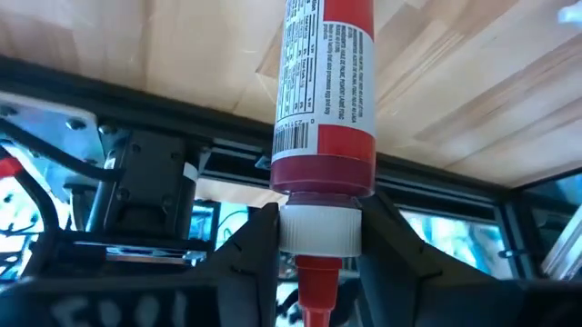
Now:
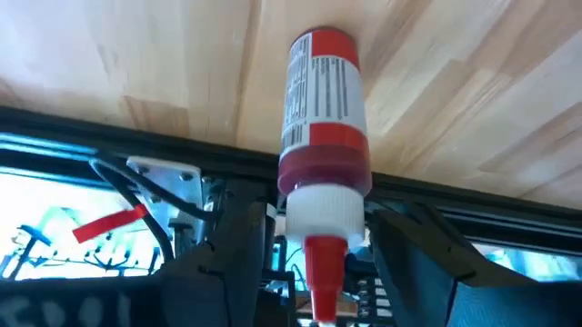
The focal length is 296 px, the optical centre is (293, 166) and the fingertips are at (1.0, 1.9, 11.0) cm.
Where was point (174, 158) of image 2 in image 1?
[54, 97]
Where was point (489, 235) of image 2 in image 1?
[416, 204]
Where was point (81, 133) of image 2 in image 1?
out of view
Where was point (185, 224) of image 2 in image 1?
[87, 186]
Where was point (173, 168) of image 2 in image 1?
[56, 112]
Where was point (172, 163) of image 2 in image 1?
[54, 106]
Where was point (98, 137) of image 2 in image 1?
out of view
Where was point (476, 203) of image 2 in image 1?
[406, 172]
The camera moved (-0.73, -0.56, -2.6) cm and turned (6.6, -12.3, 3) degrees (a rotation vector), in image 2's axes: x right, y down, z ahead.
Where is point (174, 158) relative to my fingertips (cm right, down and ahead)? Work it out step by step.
Match in image 1: (54, 97)
Lens distortion: small
With the camera's turn undone = (54, 97) rotated by (-6.6, 12.3, -3) degrees = (146, 148)
Disparity in x = 146 − 174 = -28 px
Pixels from centre = 146 − 293 = -147 px
Depth = (focal length × move right − pixels from centre × move ahead) / disparity = (296 × (-0.73) − (-147) × (-2.6)) / (-28) = (-216.08 − 382.2) / (-28) = -598.28 / (-28) = 21.4 cm
Right of the camera = (x − centre x) × depth / focal length = (174 − 293) × 21.4 / 296 = -8.6 cm
Down from the camera = (y − centre y) × depth / focal length = (158 − 166) × 21.4 / 296 = -0.6 cm
Offset = (right, down, depth) − fingertips = (-8.6, -0.6, 21.4) − (1.0, 1.9, 11.0) = (-9.6, -2.5, 10.4) cm
Would closing now pinch that exact spot? no
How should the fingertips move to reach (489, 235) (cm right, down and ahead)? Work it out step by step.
Match in image 1: (416, 204)
Lens distortion: small, but the parallax is too slight for a reliable depth
Depth ≈ 29.5 cm
Right of the camera ≈ 19.8 cm
Down from the camera ≈ 7.0 cm
Offset = (right, down, depth) − fingertips = (19.8, 7.0, 29.5) − (1.0, 1.9, 11.0) = (18.8, 5.1, 18.5) cm
Would closing now pinch that exact spot? no
